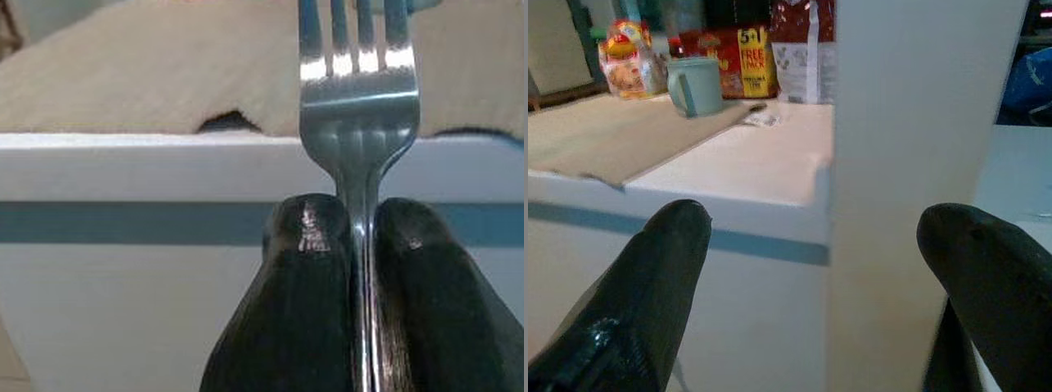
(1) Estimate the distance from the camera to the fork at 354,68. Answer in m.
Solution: 0.124 m
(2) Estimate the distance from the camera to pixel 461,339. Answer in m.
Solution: 0.062 m
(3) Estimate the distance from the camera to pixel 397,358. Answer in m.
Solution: 0.069 m
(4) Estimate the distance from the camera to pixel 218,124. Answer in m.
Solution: 0.308 m
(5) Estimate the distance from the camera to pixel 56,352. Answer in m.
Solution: 0.422 m
